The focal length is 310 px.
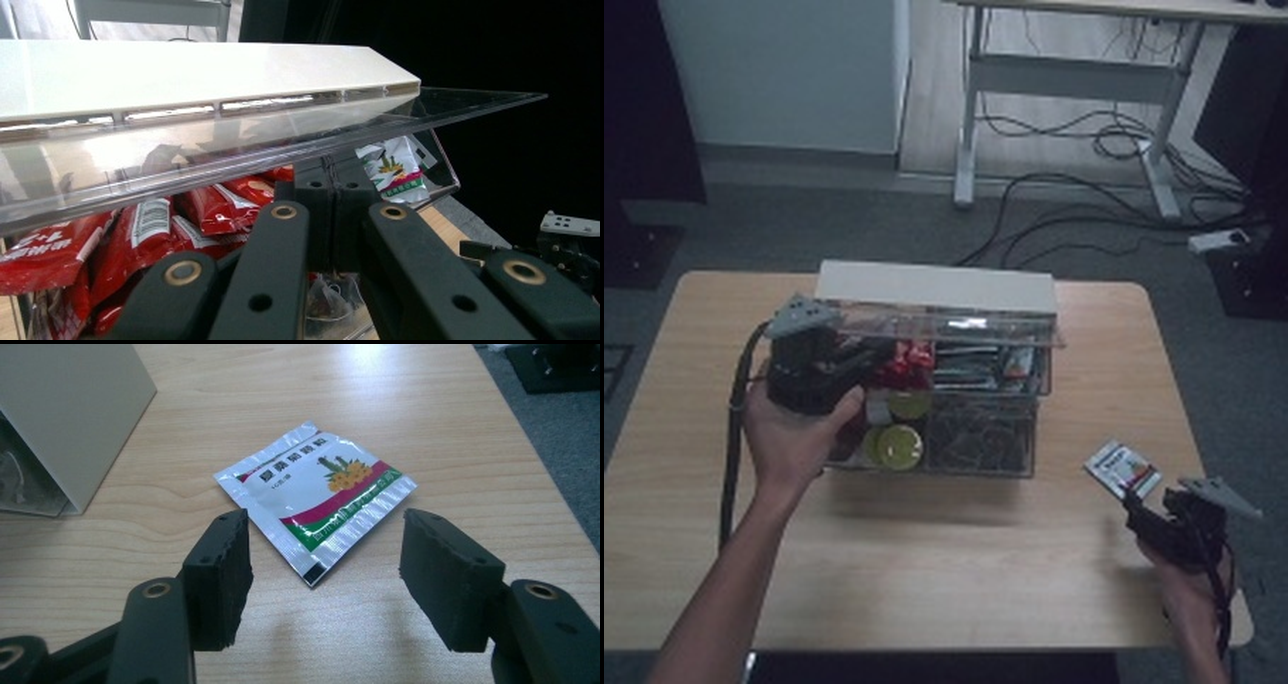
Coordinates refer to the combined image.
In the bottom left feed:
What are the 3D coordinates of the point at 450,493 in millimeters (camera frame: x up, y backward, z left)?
(10, -154, -76)

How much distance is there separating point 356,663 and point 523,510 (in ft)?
0.346

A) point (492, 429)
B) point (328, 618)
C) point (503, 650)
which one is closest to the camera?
point (503, 650)

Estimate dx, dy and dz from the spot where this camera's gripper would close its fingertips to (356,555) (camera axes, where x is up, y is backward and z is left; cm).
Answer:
(-1.3, -3.0, -1.7)

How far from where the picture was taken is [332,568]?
0.459 ft

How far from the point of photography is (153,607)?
0.063m

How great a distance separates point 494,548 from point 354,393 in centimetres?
13.4

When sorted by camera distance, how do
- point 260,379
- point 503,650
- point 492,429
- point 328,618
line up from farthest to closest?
point 260,379 → point 492,429 → point 328,618 → point 503,650

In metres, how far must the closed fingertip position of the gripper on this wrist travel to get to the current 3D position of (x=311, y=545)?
0.030

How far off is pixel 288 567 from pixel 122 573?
8.5 centimetres

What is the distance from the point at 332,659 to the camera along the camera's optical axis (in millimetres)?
118

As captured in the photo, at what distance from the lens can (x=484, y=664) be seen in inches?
4.28

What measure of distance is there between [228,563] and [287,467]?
0.098 metres

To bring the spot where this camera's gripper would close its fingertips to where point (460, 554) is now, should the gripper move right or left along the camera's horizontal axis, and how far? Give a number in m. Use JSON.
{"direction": "right", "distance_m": 0.027}

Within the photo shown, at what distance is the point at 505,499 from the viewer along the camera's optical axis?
0.486 feet

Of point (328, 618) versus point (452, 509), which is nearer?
point (328, 618)

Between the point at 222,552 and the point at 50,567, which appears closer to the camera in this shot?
the point at 222,552

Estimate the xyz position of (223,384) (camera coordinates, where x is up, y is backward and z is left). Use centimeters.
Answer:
(10.2, -24.2, 5.9)

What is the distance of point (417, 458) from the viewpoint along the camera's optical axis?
17.0cm

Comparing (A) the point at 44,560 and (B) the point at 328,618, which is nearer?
(B) the point at 328,618

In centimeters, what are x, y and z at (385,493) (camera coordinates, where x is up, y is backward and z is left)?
(1.0, -15.0, -4.2)

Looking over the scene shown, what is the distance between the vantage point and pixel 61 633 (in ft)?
0.456

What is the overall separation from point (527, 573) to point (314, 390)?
167 mm

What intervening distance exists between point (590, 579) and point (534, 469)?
0.060m

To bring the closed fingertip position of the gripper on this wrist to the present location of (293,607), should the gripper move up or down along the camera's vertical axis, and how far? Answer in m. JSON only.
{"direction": "down", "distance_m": 0.033}

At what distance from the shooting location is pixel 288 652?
12.2cm

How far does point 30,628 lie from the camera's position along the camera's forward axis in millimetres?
143
